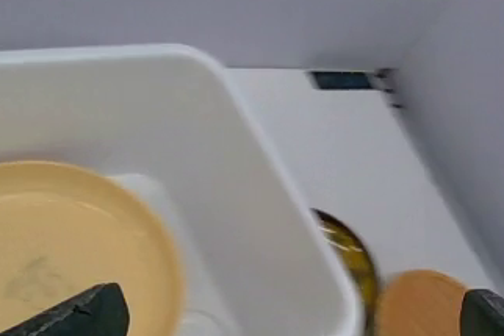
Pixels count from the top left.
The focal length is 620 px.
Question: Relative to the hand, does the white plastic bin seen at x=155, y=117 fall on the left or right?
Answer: That's left.

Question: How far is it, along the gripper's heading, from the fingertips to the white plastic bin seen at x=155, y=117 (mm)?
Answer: Estimated 323 millimetres.

